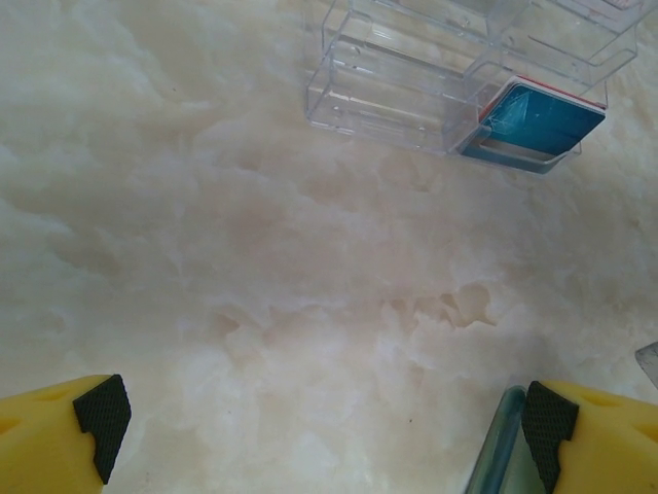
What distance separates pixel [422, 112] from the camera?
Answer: Around 26.6 cm
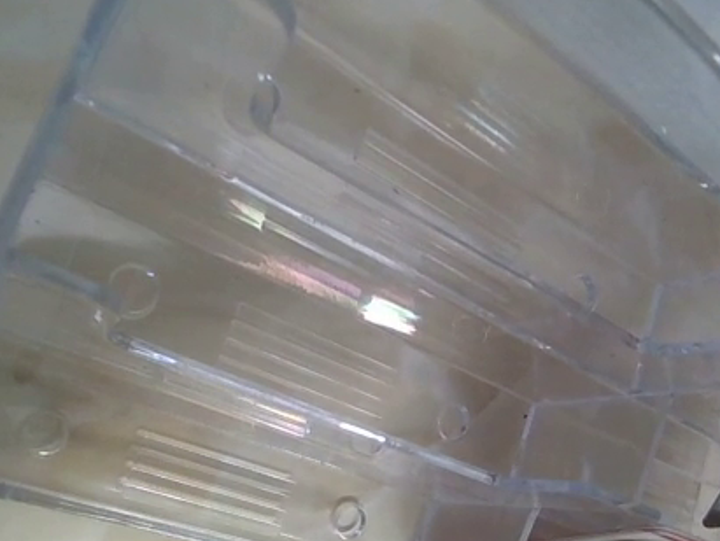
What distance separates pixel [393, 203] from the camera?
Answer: Around 15.1 cm
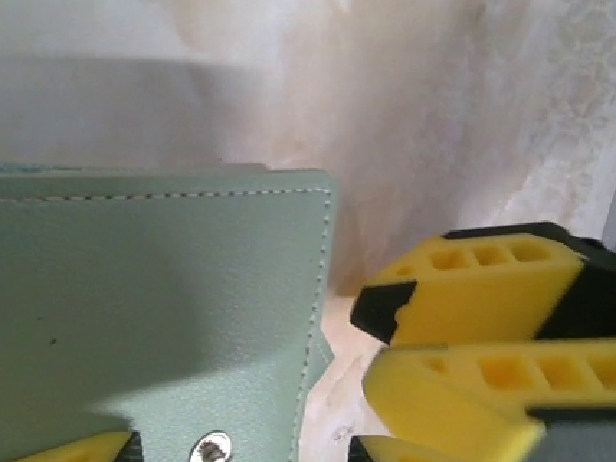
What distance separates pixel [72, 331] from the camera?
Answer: Around 7.4 cm
